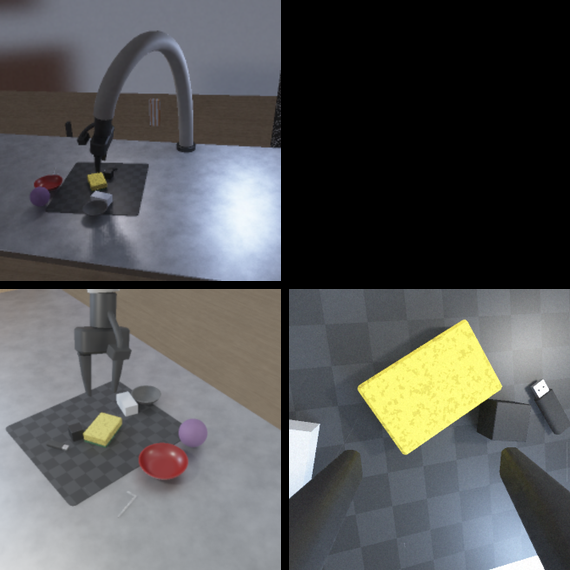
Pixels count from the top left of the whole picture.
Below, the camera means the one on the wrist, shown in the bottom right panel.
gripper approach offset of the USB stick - 110 millimeters
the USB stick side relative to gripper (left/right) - right
